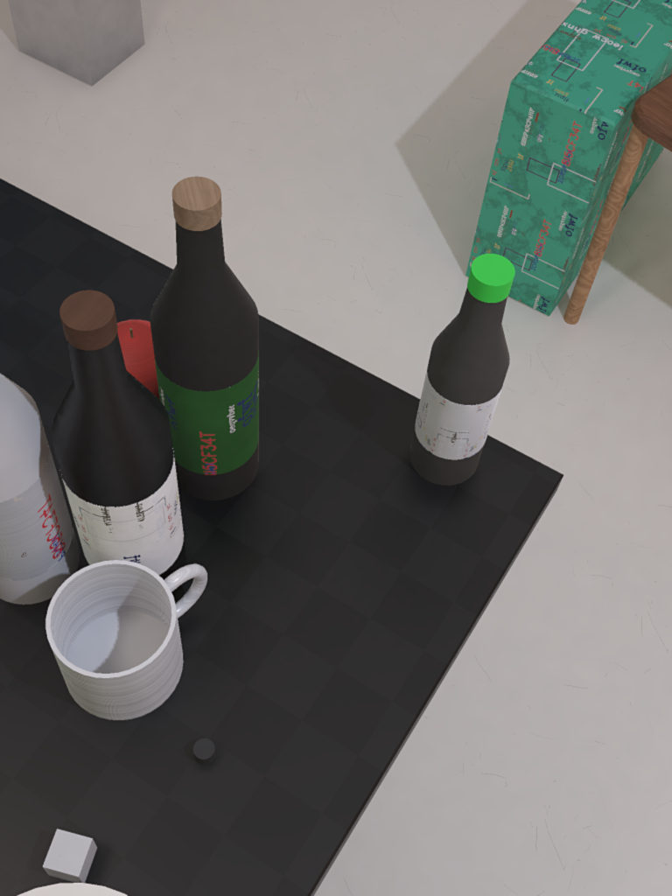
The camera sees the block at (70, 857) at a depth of 68.8 cm.
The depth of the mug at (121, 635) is 79.8 cm.
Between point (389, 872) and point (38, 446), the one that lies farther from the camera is point (389, 872).
